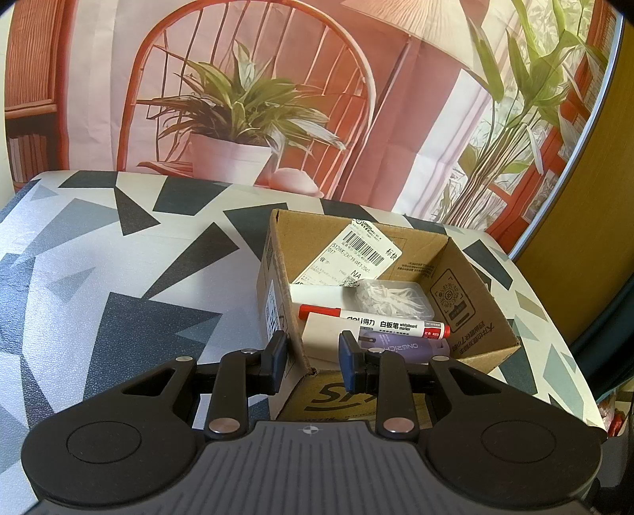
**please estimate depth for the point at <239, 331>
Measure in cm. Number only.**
27.1

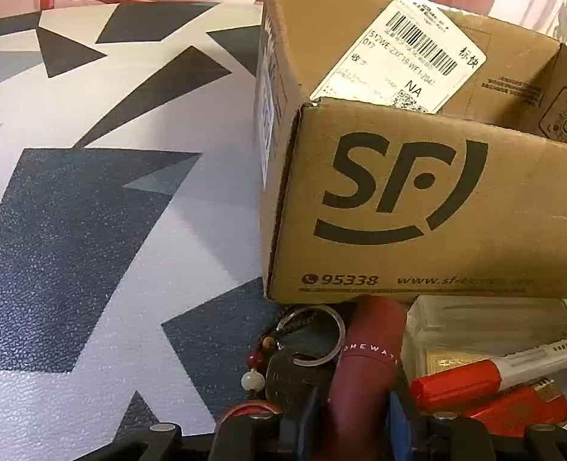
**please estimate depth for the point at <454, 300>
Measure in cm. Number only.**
19.5

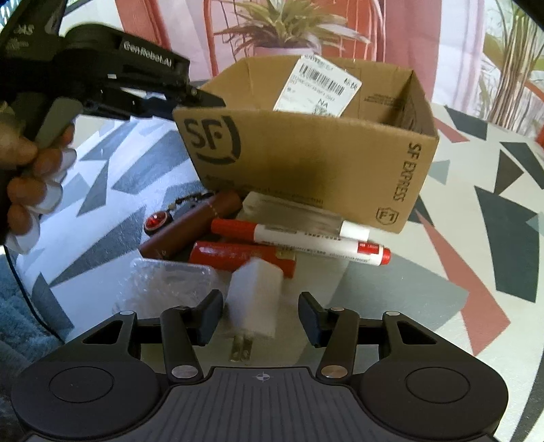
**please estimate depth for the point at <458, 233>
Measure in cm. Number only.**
18.7

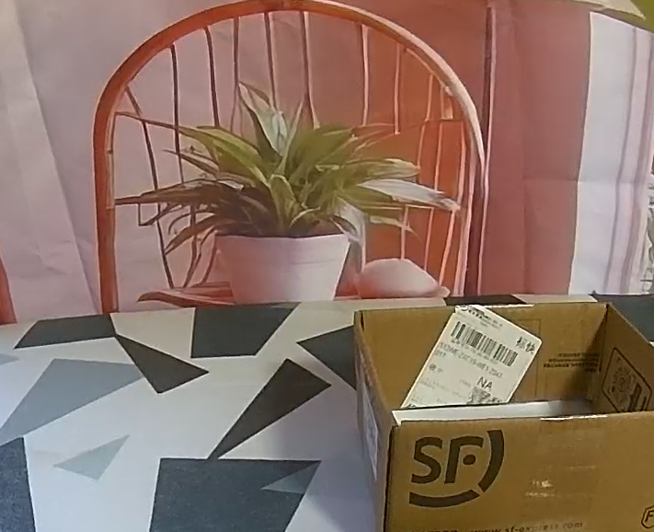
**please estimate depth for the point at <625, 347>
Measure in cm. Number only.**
47.8

